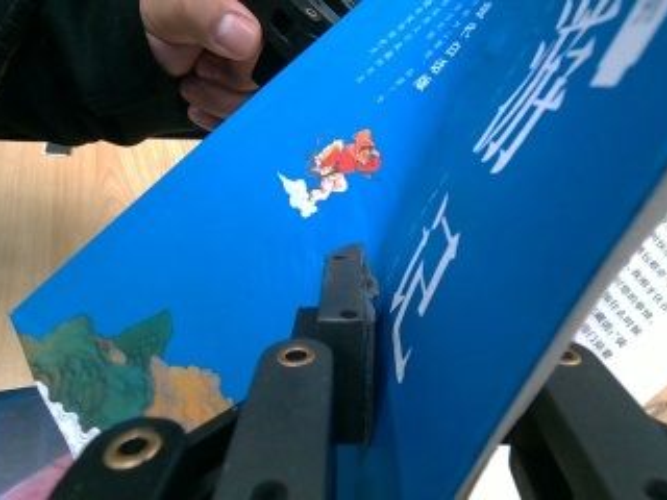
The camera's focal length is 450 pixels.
the surface at [15, 386] camera depth	27.0 cm.
the surface at [582, 396] distance from viewpoint	5.9 cm.
depth to the surface at [532, 455]	6.3 cm.
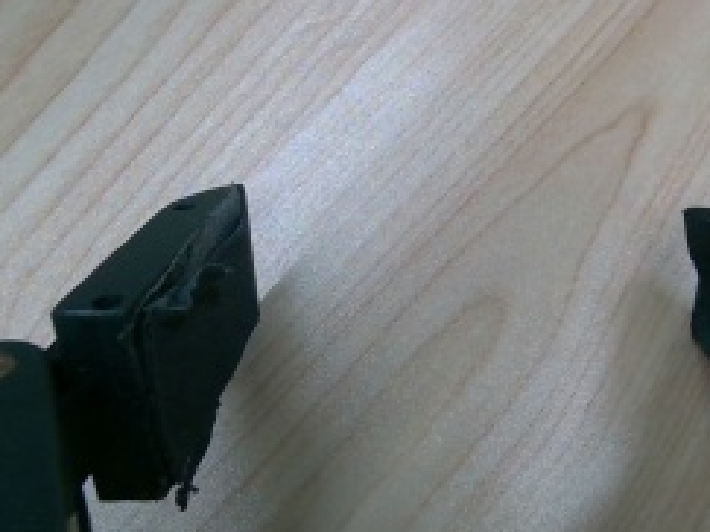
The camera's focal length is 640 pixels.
the surface at [401, 13] camera depth	12.9 cm.
the surface at [343, 141] distance from viewpoint	11.7 cm.
depth to the surface at [62, 200]	11.8 cm.
